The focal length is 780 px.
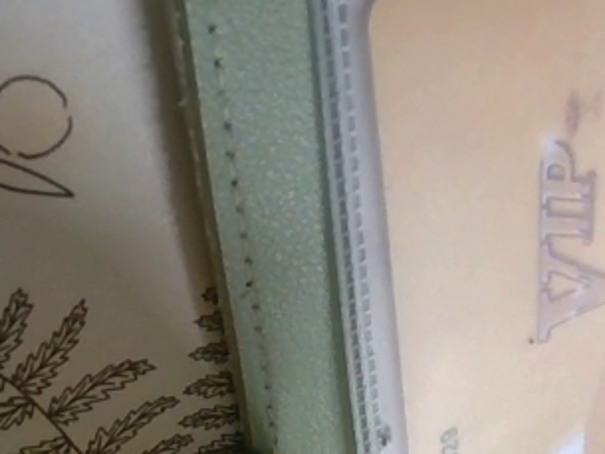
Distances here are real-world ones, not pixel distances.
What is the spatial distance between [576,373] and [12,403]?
76 mm

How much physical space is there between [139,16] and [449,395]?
0.059 m

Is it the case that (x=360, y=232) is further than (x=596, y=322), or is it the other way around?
(x=596, y=322)

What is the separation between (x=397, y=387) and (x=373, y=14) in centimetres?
4.3

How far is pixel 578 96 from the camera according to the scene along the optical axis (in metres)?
0.089

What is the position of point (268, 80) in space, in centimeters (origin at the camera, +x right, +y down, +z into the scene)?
(-0.3, -1.3, 6.9)

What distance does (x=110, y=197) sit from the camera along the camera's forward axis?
7.0cm

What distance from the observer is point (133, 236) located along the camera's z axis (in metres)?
0.073

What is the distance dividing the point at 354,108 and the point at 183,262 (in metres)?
0.023

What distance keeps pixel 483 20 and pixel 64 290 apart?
4.8cm

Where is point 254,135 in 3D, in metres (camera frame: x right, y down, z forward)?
(-0.004, -0.008, 0.070)

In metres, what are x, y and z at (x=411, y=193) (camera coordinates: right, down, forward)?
(0.011, -0.004, 0.081)

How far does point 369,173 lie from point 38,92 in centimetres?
3.2

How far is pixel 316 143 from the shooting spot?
0.241 feet

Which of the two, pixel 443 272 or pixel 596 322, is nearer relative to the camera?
pixel 443 272

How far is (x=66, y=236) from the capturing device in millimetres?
69

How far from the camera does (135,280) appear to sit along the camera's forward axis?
7.5 centimetres

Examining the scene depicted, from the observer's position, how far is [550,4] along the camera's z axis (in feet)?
0.267

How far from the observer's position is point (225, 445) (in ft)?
0.299

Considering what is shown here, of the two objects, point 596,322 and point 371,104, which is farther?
point 596,322

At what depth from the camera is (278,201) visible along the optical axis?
75 mm
